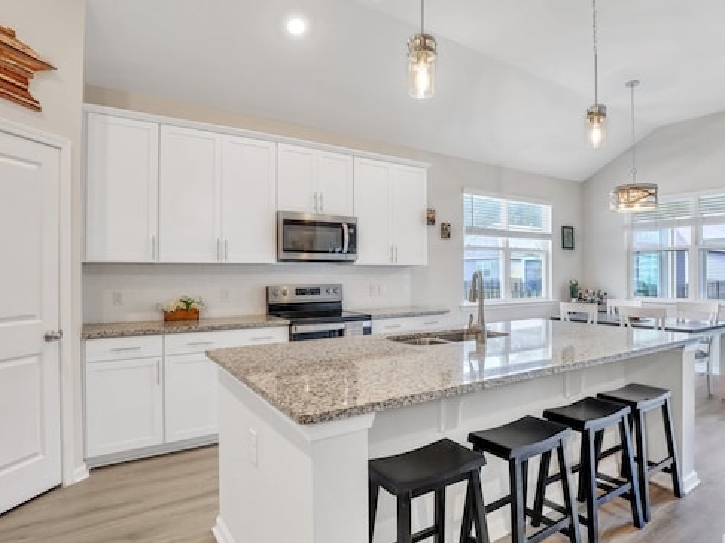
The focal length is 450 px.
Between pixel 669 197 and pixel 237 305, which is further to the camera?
pixel 669 197

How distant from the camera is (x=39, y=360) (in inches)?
110

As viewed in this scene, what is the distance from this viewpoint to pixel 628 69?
440 centimetres

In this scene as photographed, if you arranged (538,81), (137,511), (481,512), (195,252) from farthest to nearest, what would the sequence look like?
(538,81) → (195,252) → (137,511) → (481,512)

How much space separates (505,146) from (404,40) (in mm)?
2302

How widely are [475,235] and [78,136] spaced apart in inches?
168

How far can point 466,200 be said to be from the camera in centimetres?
569

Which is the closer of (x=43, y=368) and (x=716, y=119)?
(x=43, y=368)

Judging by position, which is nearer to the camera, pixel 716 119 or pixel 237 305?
pixel 237 305

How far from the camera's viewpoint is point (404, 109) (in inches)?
182

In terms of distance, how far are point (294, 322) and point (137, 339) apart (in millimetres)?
1105

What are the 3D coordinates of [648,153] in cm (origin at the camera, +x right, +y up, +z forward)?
(398, 164, 605)

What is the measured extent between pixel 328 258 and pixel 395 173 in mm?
1235

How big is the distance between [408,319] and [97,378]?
2571 mm

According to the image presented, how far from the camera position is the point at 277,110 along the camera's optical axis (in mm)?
4319

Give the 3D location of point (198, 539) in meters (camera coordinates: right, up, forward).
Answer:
(-0.79, -1.31, 2.26)

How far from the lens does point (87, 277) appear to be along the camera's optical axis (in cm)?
362

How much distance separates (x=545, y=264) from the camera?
21.5ft

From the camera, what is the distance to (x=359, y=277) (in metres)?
4.81

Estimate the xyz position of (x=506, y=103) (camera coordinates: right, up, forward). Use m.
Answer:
(1.59, 1.84, 4.90)

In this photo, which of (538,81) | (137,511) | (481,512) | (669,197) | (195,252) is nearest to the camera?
(481,512)

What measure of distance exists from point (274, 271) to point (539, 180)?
4.20 m

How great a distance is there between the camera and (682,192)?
223 inches
